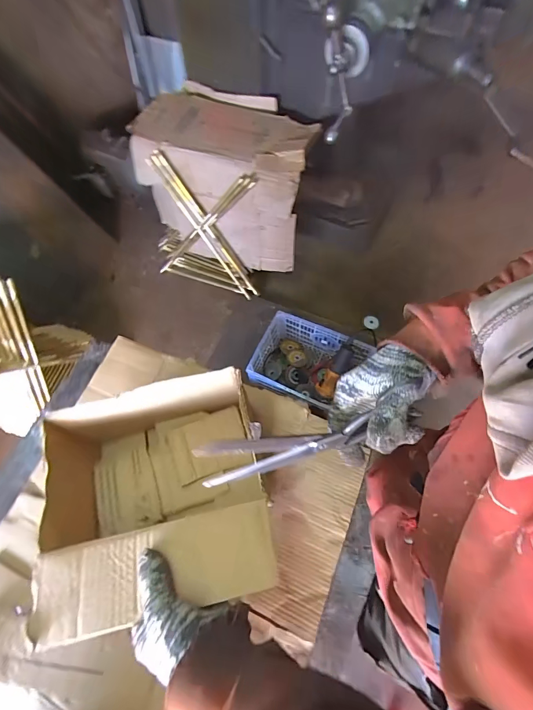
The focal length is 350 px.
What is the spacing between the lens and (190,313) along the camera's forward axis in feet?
4.69

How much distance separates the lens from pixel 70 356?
1269 mm

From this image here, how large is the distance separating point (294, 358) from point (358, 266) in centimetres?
59.9

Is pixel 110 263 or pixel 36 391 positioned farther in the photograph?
pixel 110 263

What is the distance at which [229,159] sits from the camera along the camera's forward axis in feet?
3.64

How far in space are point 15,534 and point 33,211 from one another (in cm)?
121.2

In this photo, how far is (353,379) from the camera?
0.37m

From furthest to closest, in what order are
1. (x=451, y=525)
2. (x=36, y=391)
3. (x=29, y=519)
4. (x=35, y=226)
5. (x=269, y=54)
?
(x=35, y=226), (x=36, y=391), (x=269, y=54), (x=29, y=519), (x=451, y=525)

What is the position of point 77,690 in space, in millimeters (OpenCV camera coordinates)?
(-244, 433, 448)

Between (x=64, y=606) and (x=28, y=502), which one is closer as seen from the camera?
(x=64, y=606)

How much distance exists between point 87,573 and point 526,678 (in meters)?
0.39

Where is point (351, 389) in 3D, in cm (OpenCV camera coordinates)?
(9.1, 3.7, 37.0)

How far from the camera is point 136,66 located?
58.83 inches

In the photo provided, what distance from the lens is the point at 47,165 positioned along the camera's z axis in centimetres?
137.7

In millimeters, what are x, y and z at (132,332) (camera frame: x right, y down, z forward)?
(-525, -90, 1364)

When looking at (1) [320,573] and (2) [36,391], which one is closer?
(1) [320,573]

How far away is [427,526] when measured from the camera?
0.35 m

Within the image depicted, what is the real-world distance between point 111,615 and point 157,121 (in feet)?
4.35

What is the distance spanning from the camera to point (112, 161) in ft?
4.79

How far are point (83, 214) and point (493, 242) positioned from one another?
74.21 inches

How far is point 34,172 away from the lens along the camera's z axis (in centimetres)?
125.3

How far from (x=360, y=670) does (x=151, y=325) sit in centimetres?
126.8

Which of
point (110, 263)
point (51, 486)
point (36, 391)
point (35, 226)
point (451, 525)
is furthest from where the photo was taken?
point (110, 263)
